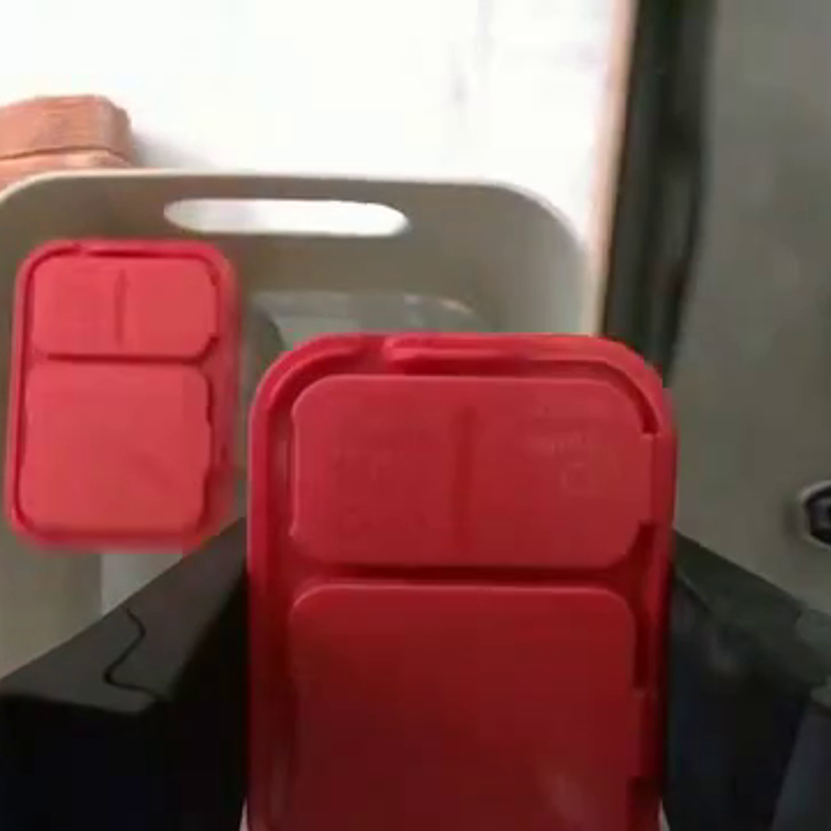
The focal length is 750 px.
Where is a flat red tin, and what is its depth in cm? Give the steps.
Position in the image: (460, 587)
Edge pixels: (252, 580), (667, 584)
Size in pixels = √((667 - 252)² + (584 - 580)²) = 415 px
Physical size ≈ 4.6 cm
Distance = focal length · physical size / size in pixels = 750 · 4.6 / 415 = 8.3 cm
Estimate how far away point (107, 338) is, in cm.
16.2
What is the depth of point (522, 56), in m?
0.256
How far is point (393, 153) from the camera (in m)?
0.254
